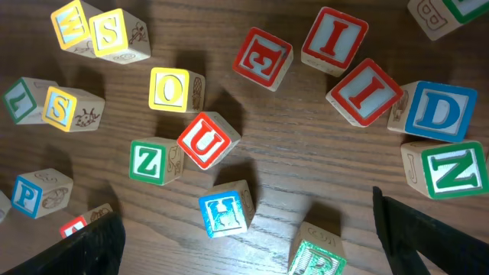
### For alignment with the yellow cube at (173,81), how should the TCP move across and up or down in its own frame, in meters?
0.048 meters left / 0.034 meters up

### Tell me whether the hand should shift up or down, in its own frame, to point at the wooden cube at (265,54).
up

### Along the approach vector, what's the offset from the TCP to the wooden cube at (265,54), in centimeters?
9.3 centimeters

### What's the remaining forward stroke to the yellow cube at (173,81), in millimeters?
101 millimeters

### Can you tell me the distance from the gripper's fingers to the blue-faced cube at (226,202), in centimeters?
7.7 centimeters

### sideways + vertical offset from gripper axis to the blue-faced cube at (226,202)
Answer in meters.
0.011 meters left / 0.041 meters down

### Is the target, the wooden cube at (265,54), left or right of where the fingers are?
right

